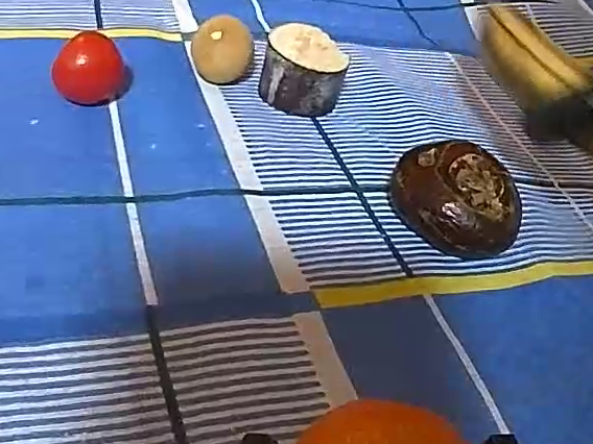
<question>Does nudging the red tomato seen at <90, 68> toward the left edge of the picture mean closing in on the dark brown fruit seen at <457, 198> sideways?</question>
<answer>No.</answer>
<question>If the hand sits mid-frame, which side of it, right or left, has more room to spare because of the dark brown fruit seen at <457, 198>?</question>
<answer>Left.</answer>
